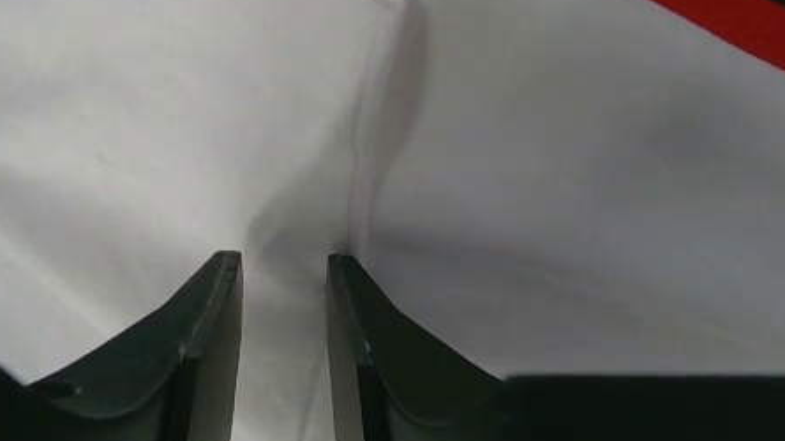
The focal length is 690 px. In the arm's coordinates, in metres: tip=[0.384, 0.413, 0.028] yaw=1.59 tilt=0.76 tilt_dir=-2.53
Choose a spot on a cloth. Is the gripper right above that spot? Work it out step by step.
Cloth: at (133, 25)
Spot straight below the gripper: (287, 263)
Offset right in the picture ≈ -0.038 m
Offset up in the picture ≈ 0.050 m
Picture right, in the arm's axes = (cos(yaw), sin(yaw)) = (cos(1.59), sin(1.59)) = (-0.019, 1.000)
Picture up, in the arm's axes = (-sin(yaw), cos(yaw)) = (-1.000, -0.019)
Move = offset right × picture right + offset up × picture up = -0.038 × (-0.019, 1.000) + 0.050 × (-1.000, -0.019) = (-0.049, -0.039) m
New position = tip + move = (0.384, 0.413) + (-0.049, -0.039) = (0.335, 0.374) m
Distance to move = √((-0.049)² + (-0.039)²) = 0.063 m
Lined up (within 0.02 m)? 0.063 ≥ 0.02, so no
